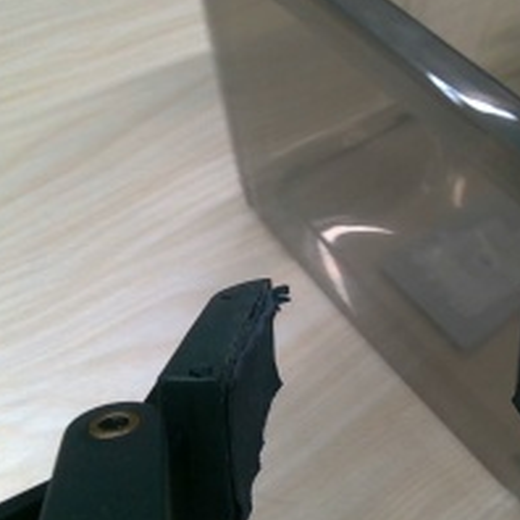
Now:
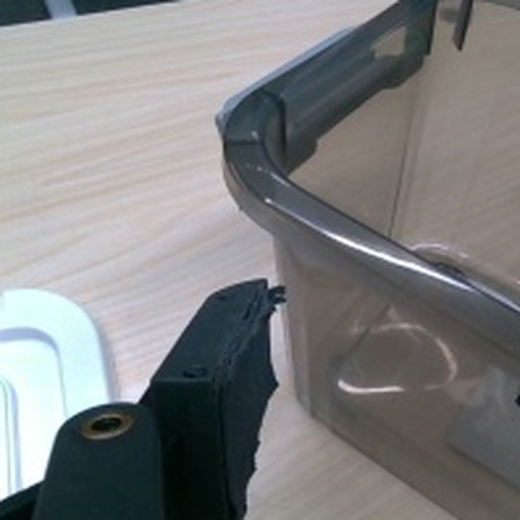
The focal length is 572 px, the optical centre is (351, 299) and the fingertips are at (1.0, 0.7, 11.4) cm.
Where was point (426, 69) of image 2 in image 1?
out of view
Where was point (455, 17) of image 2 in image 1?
out of view
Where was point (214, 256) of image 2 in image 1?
[72, 192]
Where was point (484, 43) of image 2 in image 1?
out of view
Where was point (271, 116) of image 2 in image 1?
out of view
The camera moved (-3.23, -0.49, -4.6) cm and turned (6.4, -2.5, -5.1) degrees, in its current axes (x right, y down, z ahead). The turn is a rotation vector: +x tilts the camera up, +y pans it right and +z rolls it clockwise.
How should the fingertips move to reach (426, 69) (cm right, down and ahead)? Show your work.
In image 1: out of view, so can't triangulate
Depth by eye ≈ 23.5 cm
Right of the camera = (x − centre x) × depth / focal length = (426 − 351) × 23.5 / 572 = 3.1 cm
Down from the camera = (y − centre y) × depth / focal length = (69 − 299) × 23.5 / 572 = -9.4 cm
Offset = (right, down, depth) − fingertips = (3.1, -9.4, 23.5) − (1.0, 0.7, 11.4) = (2.1, -10.1, 12.1) cm
Is that point where the fingertips would close? no
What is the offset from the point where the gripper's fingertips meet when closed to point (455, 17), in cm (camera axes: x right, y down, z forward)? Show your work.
In image 1: out of view, so can't triangulate
Depth by eye ≈ 22.4 cm
Right of the camera ≈ 4.1 cm
Down from the camera ≈ -11.2 cm
Offset = (right, down, depth) − fingertips = (4.1, -11.2, 22.4) − (1.0, 0.7, 11.4) = (3.1, -11.9, 11.0) cm
Is that point where the fingertips would close? no
